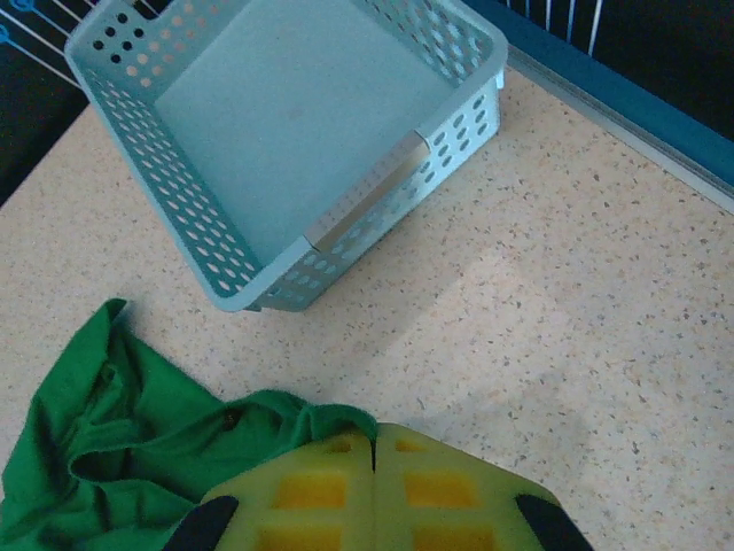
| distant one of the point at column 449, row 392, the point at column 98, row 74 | point at column 98, row 74 |
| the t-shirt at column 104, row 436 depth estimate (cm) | 32.6 |
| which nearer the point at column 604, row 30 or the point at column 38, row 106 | point at column 604, row 30 |
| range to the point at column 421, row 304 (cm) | 29.4 |
